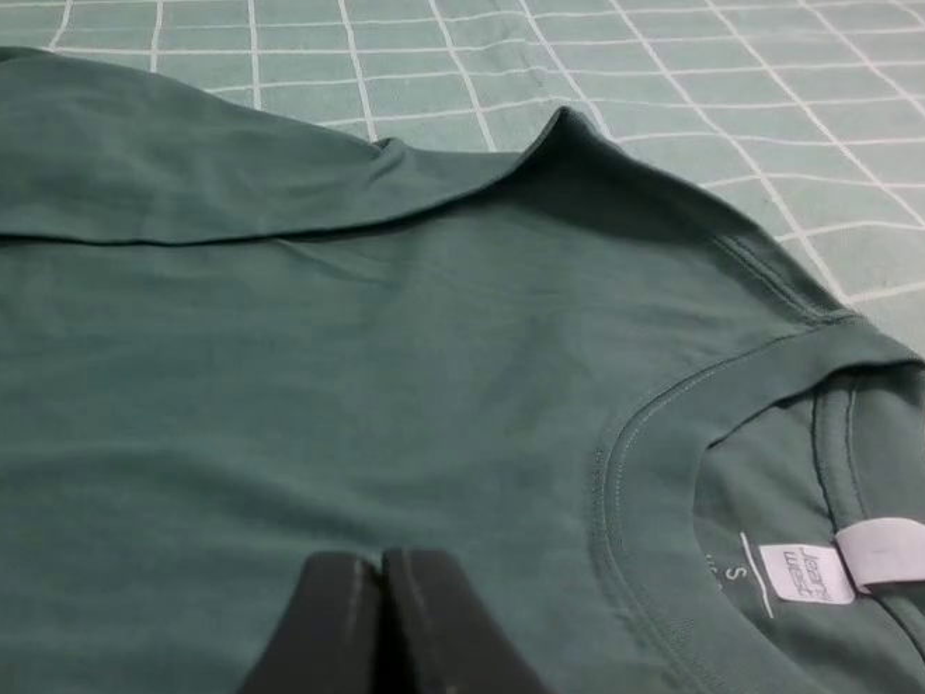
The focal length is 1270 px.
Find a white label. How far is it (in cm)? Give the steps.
Position in the image: (807, 575)
Opposite edges: (766, 571), (846, 576)
Size in the image = √((846 − 766)² + (576 − 571)²) = 80 px
Physical size ≈ 1.9 cm
Distance = focal length × physical size / size in the image = 1270 × 1.9 / 80 = 30.2 cm
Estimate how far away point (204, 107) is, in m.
0.55
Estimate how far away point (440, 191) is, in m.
0.49
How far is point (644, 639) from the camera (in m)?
0.30
